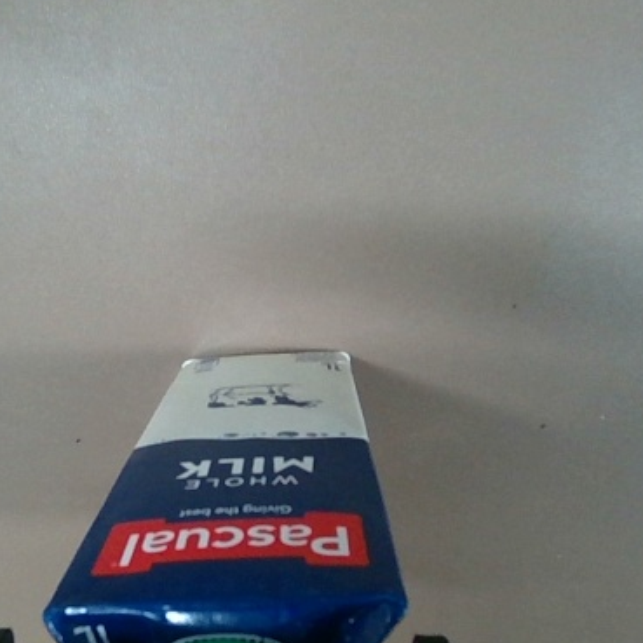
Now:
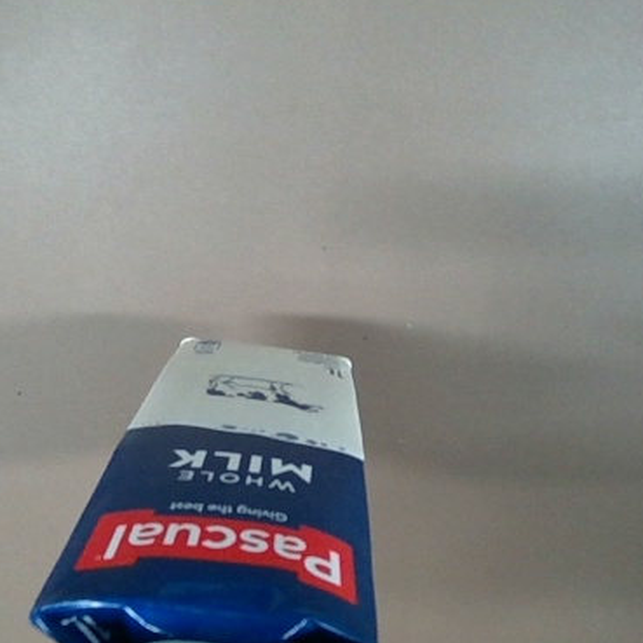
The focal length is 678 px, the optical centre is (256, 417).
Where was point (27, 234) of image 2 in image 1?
[126, 235]
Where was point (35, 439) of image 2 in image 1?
[92, 500]
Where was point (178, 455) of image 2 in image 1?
moved
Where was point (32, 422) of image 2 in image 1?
[91, 478]
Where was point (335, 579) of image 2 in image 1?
moved
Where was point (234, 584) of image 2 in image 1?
moved
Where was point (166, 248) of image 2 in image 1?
[309, 277]
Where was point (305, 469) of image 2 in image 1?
moved
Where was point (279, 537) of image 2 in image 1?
moved
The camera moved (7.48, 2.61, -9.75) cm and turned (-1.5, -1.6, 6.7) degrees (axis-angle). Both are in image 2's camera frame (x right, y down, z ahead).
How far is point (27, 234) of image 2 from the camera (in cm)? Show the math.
In image 1: (126, 235)
Lens distortion: small
Corrected for the turn = (126, 235) rotated by (1.5, 1.6, -6.7) degrees = (123, 232)
Disparity in x = 123 − 27 = 96 px
Pixels from centre = 123 − 256 = -133 px
Depth = (focal length × move right − pixels from centre × move ahead) ÷ disparity = (678 × 7.48 − (-133) × (-9.75)) ÷ 96 = (5071.44 − 1296.75) ÷ 96 = 3774.69 ÷ 96 = 39.3 cm
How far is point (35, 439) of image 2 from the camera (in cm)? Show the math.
In image 1: (92, 500)
Lens distortion: small
Corrected for the turn = (92, 500) rotated by (1.5, 1.6, -6.7) degrees = (122, 499)
Disparity in x = 122 − 35 = 87 px
Pixels from centre = 122 − 256 = -134 px
Depth = (focal length × move right − pixels from centre × move ahead) ÷ disparity = (678 × 7.48 − (-134) × (-9.75)) ÷ 87 = (5071.44 − 1306.5) ÷ 87 = 3764.94 ÷ 87 = 43.3 cm
